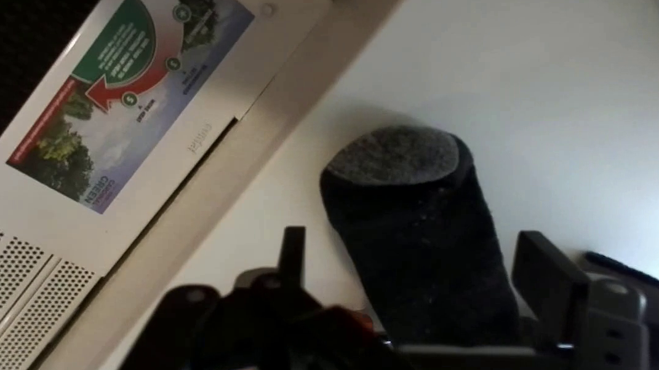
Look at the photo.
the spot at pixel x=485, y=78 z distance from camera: 23.4 cm.
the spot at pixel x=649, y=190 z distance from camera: 30.2 cm.
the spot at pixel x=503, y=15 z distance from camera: 22.2 cm.
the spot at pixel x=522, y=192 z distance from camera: 27.1 cm.
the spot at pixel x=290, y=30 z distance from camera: 35.6 cm.
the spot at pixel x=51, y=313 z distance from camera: 39.3 cm.
